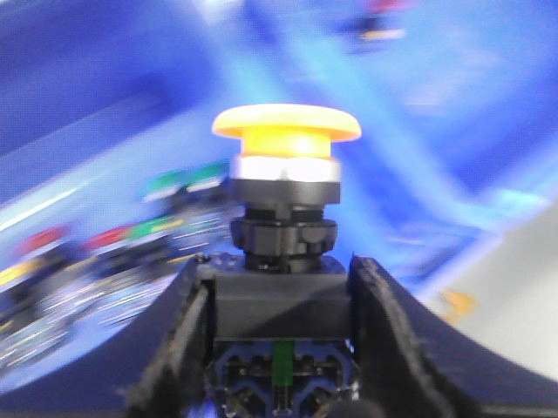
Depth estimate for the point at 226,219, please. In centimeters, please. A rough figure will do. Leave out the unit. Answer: 38
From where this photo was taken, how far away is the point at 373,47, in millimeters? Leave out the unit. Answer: 516
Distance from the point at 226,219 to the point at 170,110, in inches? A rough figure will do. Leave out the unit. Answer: 6
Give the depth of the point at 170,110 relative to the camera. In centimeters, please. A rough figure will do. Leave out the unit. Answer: 45
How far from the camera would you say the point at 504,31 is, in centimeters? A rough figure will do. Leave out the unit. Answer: 55
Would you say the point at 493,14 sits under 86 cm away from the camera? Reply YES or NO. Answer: YES
